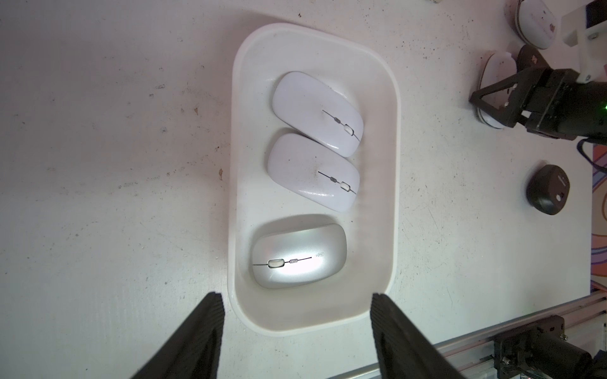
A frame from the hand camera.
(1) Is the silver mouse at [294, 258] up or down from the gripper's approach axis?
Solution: Go down.
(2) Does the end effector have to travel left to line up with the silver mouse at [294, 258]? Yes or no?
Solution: Yes
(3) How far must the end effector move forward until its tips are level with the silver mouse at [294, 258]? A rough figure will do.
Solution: Still 10 centimeters.
